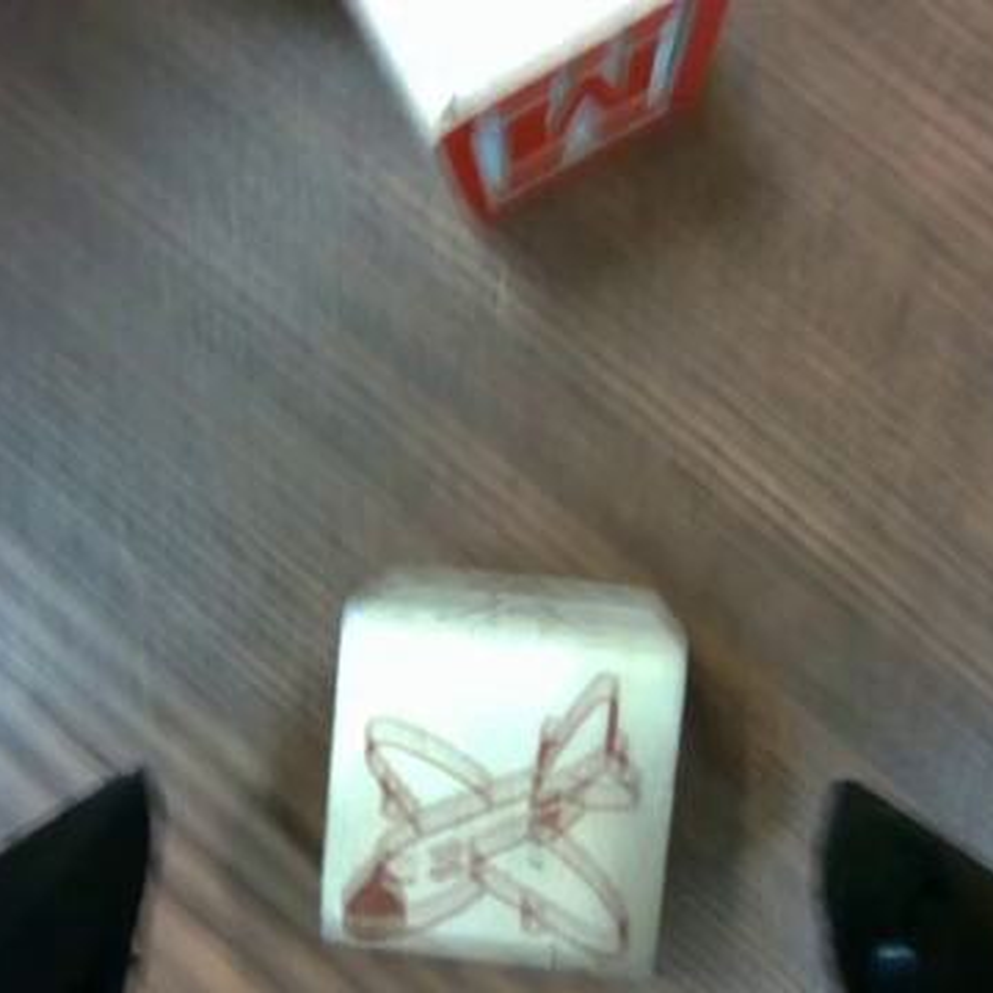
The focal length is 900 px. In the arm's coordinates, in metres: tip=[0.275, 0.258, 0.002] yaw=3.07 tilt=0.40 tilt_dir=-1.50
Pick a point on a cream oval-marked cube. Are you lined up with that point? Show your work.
Cream oval-marked cube: at (511, 677)
Going straight down, the gripper lands at: (486, 822)
Error right in the image ≈ 0.004 m
Error up in the image ≈ 0.020 m
Image right, in the arm's axes = (cos(yaw), sin(yaw)) = (cos(3.07), sin(3.07)) = (-0.997, 0.072)
Image up, in the arm's axes = (-sin(yaw), cos(yaw)) = (-0.072, -0.997)
Move = error right × image right + error up × image up = 0.004 × (-0.997, 0.072) + 0.020 × (-0.072, -0.997) = (-0.005, -0.020) m
New position = tip + move = (0.275, 0.258) + (-0.005, -0.020) = (0.270, 0.238) m
Length of the move = √((-0.005)² + (-0.020)²) = 0.021 m
Lined up (within 0.02 m)? 0.021 ≥ 0.02, so no
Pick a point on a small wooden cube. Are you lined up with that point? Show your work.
Small wooden cube: at (536, 78)
Going straight down, the gripper lands at: (486, 822)
Error right in the image ≈ 0.005 m
Error up in the image ≈ 0.071 m
Image right, in the arm's axes = (cos(yaw), sin(yaw)) = (cos(3.07), sin(3.07)) = (-0.997, 0.072)
Image up, in the arm's axes = (-sin(yaw), cos(yaw)) = (-0.072, -0.997)
Move = error right × image right + error up × image up = 0.005 × (-0.997, 0.072) + 0.071 × (-0.072, -0.997) = (-0.010, -0.070) m
New position = tip + move = (0.275, 0.258) + (-0.010, -0.070) = (0.265, 0.188) m
Length of the move = √((-0.010)² + (-0.070)²) = 0.071 m
Lined up (within 0.02 m)? 0.071 ≥ 0.02, so no
